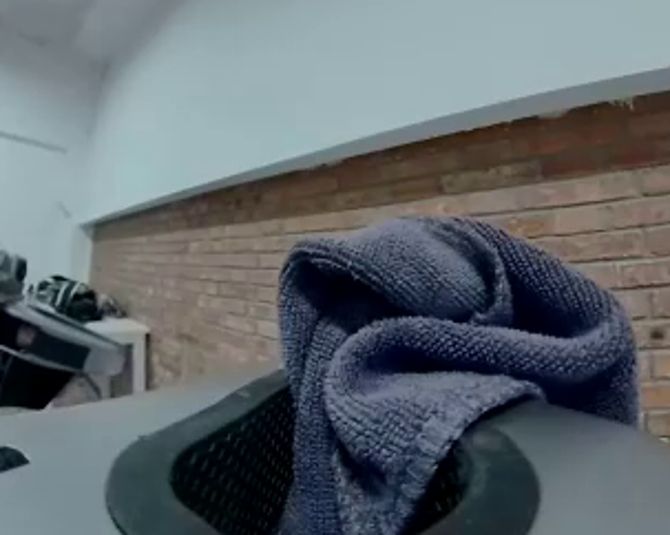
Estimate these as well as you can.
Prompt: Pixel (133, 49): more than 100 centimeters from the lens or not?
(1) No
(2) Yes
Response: 2

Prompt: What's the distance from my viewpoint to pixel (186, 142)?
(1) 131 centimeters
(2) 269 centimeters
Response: 1

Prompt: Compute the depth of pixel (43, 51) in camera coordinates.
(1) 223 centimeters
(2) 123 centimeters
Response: 1

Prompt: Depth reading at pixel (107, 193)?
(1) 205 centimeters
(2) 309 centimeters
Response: 1

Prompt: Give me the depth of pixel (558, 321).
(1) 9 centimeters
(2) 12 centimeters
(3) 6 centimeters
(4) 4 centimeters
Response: 1

